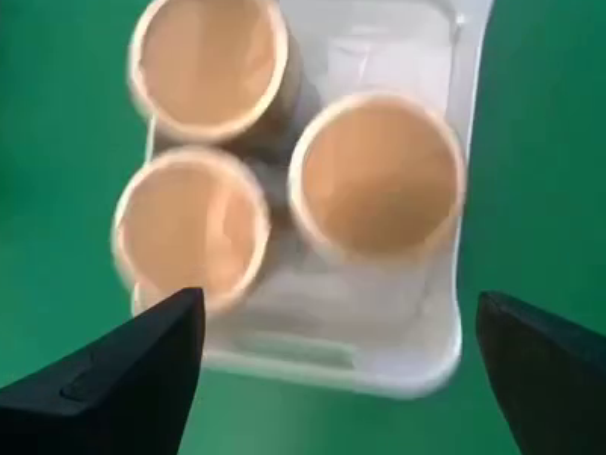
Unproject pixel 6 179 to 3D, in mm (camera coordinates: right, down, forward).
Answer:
(-193, -31, 309)

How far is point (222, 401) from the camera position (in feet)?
0.959

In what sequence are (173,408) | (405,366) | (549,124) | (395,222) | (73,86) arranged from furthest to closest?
1. (73,86)
2. (549,124)
3. (405,366)
4. (395,222)
5. (173,408)

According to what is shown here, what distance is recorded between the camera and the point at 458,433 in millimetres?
275

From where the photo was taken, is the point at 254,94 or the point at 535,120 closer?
the point at 254,94

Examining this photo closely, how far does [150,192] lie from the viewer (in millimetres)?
173

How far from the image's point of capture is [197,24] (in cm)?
17.2

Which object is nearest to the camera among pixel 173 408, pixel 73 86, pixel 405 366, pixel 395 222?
pixel 173 408

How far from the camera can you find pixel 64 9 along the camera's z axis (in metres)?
0.301

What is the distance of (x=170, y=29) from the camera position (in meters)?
0.172

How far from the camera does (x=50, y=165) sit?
0.304 m

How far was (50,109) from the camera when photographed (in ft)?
0.996

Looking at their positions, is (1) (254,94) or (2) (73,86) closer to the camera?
(1) (254,94)

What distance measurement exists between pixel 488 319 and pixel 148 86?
0.448ft

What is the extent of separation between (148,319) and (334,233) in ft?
0.294

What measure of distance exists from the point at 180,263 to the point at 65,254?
16.8 cm

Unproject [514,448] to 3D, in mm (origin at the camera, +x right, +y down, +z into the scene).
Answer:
(116, 121, 271)

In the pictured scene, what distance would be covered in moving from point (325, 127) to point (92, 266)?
8.08 inches

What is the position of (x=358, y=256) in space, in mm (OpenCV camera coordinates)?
(18, 9, 161)

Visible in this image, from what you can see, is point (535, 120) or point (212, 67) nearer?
point (212, 67)

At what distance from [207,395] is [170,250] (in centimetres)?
15.2

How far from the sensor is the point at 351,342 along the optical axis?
0.260 m

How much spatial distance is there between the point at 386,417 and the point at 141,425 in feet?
0.766
